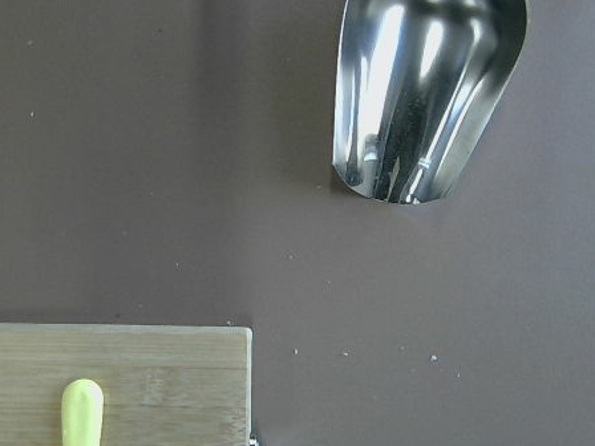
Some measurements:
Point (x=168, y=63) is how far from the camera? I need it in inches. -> 14.1 inches
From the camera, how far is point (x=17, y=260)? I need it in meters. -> 0.365 meters
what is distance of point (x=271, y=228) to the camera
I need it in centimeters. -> 36.1 centimeters
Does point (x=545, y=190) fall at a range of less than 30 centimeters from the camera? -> No
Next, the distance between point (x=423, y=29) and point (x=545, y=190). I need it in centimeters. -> 11.9 centimeters
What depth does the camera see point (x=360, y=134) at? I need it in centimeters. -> 33.7 centimeters
